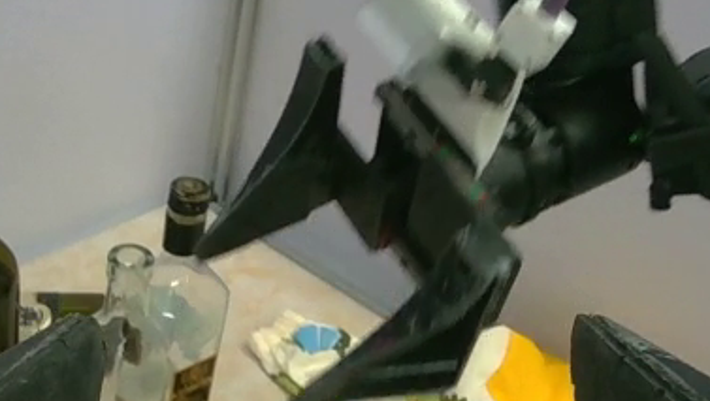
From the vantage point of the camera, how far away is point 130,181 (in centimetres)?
100.2

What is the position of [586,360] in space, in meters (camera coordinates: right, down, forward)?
(0.040, 0.028, 0.140)

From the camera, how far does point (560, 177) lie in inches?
14.71

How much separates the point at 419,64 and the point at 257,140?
2.670 ft

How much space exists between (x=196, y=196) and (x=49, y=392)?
1.491 feet

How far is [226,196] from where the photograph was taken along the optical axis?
1.133 metres

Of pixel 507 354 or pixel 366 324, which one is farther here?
pixel 366 324

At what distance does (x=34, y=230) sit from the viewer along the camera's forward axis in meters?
0.906

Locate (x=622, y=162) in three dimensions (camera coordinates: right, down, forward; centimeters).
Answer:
(12.6, -1.8, 38.9)

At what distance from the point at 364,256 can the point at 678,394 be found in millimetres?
923

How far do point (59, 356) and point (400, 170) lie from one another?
0.259 m

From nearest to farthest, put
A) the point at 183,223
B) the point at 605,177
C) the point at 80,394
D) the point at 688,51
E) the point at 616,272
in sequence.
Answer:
the point at 80,394, the point at 605,177, the point at 183,223, the point at 688,51, the point at 616,272

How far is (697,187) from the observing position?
35.9 cm

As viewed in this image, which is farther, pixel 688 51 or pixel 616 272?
pixel 616 272

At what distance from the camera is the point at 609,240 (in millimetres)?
839

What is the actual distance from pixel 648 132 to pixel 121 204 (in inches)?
30.20

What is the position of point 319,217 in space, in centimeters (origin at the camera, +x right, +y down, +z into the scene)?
(-4.7, 2.2, 104.8)

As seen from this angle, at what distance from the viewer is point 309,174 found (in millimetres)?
391

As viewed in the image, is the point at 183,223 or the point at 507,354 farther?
the point at 507,354

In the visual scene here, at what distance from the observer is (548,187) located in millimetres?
371

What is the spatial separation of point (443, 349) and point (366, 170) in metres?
0.093

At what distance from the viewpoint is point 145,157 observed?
3.311ft

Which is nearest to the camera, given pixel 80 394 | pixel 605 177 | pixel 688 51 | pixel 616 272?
pixel 80 394
